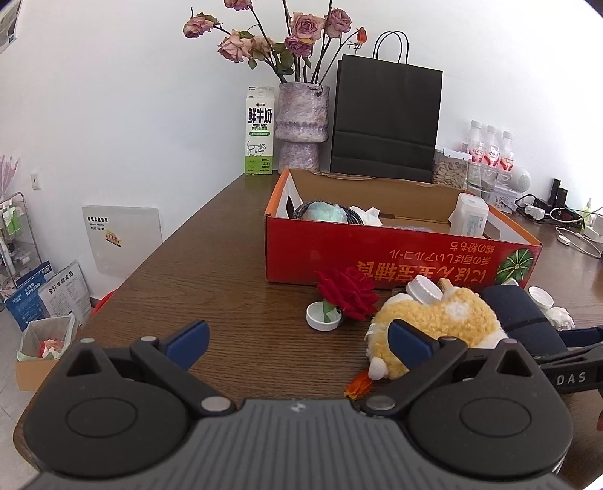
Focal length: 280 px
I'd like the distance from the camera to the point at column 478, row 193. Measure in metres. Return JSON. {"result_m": 0.584}
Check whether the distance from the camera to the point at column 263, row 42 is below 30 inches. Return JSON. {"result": true}
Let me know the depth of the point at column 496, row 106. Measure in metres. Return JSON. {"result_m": 0.602}
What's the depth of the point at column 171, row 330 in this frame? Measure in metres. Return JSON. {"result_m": 0.213}
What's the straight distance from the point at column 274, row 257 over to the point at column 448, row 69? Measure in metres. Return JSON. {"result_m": 0.751}
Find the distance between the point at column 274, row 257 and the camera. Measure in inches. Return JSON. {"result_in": 10.4}
